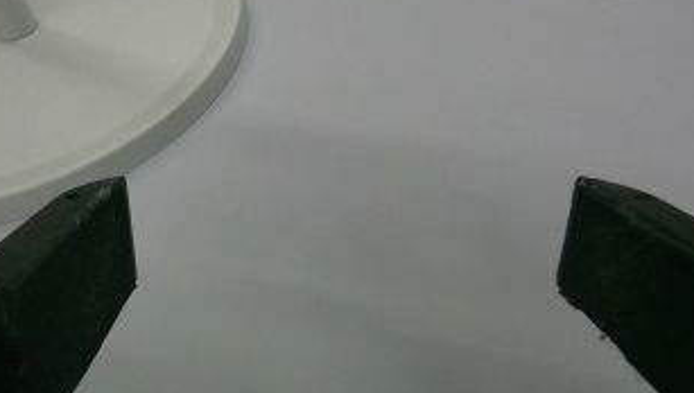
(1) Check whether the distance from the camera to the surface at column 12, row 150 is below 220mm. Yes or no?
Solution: yes
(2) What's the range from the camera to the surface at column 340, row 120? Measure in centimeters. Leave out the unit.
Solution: 18.2
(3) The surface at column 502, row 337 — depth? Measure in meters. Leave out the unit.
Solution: 0.134
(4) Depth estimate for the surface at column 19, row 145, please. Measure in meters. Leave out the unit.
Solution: 0.163
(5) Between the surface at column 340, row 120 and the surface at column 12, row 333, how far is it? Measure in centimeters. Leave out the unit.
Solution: 13.8
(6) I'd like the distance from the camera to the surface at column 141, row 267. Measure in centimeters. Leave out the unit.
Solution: 14.5
